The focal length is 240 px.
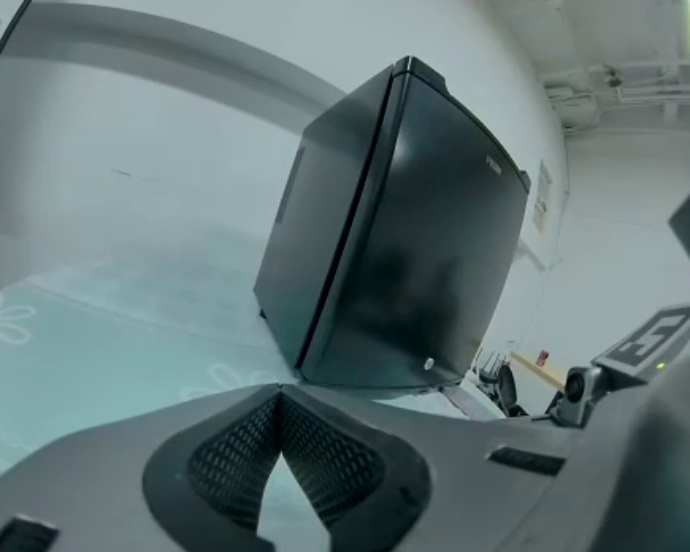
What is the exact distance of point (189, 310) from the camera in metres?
0.393

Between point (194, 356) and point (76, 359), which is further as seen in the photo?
point (194, 356)

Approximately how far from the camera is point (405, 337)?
1.161ft

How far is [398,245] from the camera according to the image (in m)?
0.300

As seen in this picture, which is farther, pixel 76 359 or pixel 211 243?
pixel 211 243

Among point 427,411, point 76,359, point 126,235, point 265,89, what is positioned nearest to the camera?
point 76,359

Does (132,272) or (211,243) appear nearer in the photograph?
(132,272)

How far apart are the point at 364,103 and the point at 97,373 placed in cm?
50.0

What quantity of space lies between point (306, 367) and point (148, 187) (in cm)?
74.6

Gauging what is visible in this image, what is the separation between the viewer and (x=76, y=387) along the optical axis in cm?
13.2

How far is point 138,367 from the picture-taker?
0.209 meters

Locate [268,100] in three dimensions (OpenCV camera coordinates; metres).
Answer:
(-0.241, -0.628, 0.699)

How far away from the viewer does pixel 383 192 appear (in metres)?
0.272

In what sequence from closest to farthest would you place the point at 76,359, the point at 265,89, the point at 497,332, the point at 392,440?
the point at 392,440 < the point at 76,359 < the point at 265,89 < the point at 497,332

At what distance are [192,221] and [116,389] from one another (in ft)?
2.149

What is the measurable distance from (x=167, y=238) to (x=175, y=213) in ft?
0.300

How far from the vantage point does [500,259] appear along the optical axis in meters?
0.445

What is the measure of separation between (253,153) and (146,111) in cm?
39.3

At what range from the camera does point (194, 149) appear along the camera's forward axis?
61.5 centimetres

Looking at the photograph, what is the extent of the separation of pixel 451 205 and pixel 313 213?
20.8cm

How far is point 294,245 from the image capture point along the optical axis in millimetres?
420

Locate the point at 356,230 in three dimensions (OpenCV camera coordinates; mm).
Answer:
(14, -53, 285)

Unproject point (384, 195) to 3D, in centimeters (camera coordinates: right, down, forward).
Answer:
(4.8, -9.1, 27.3)
